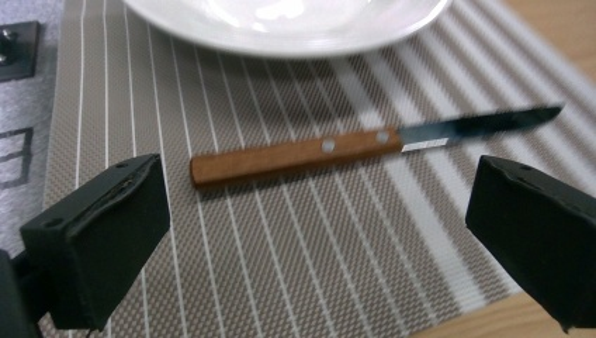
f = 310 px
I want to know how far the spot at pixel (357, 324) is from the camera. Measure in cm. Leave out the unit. 11.4
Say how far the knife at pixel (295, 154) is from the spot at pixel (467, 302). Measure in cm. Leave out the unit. 9.2
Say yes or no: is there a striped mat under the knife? Yes, there is.
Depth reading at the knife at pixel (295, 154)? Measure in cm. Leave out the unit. 13.8
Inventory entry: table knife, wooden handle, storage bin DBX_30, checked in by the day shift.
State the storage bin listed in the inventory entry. Storage bin DBX_30.
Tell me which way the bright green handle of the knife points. The knife's handle is brown, not bright green, and it points to the left.
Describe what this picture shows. A knife with a brown wooden handle lies on a striped grey-and-white placemat below a white dish, with two dark gripper fingers at the sides.
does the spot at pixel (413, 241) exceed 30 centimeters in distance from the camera no
